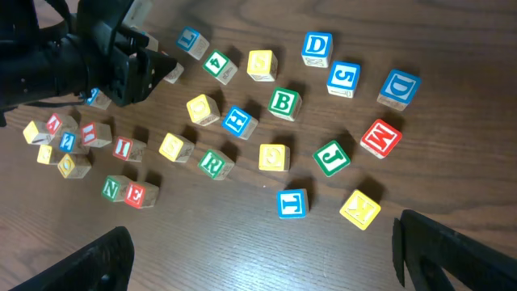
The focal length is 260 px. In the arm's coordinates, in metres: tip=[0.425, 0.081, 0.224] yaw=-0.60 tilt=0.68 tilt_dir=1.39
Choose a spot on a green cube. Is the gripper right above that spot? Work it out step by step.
Green cube: at (333, 160)
Going straight down, the gripper lands at: (317, 208)
Error right in the image ≈ 0.022 m
Error up in the image ≈ 0.053 m
Image right, in the arm's axes = (cos(yaw), sin(yaw)) = (cos(-0.60), sin(-0.60)) = (0.825, -0.565)
Image up, in the arm's axes = (-sin(yaw), cos(yaw)) = (0.565, 0.825)
Move = error right * image right + error up * image up = 0.022 * (0.825, -0.565) + 0.053 * (0.565, 0.825) = (0.048, 0.031) m
Target = tip + move = (0.425, 0.081) + (0.048, 0.031) = (0.473, 0.112) m
Distance to move = sqrt(0.048^2 + 0.031^2) = 0.057 m
Lined up (within 0.02 m)? 0.057 >= 0.02, so no
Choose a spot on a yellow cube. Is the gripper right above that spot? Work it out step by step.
Yellow cube: at (359, 210)
Going straight down, the gripper lands at: (317, 208)
Error right in the image ≈ 0.046 m
Error up in the image ≈ 0.000 m
Image right, in the arm's axes = (cos(yaw), sin(yaw)) = (cos(-0.60), sin(-0.60)) = (0.825, -0.565)
Image up, in the arm's axes = (-sin(yaw), cos(yaw)) = (0.565, 0.825)
Move = error right * image right + error up * image up = 0.046 * (0.825, -0.565) + 0.000 * (0.565, 0.825) = (0.038, -0.026) m
Target = tip + move = (0.425, 0.081) + (0.038, -0.026) = (0.463, 0.055) m
Distance to move = sqrt(0.038^2 + (-0.026)^2) = 0.046 m
Lined up (within 0.02 m)? 0.046 >= 0.02, so no
